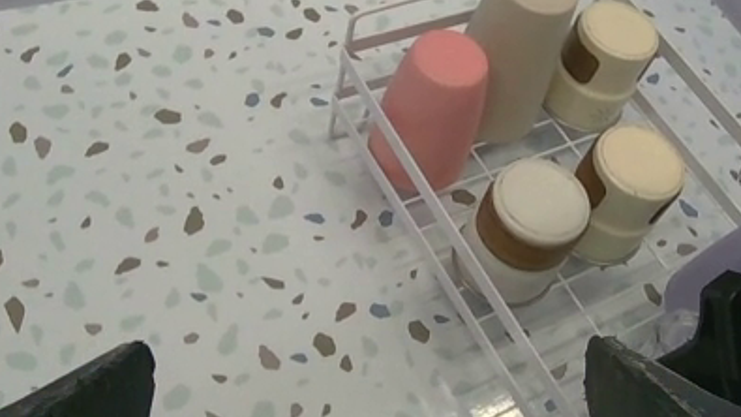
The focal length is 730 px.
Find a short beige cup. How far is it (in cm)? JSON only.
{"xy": [631, 173], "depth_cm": 48.9}
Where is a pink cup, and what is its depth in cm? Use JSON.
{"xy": [434, 98], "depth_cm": 47.7}
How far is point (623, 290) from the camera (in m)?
0.60
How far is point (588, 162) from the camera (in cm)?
50.5
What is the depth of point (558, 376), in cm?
54.7
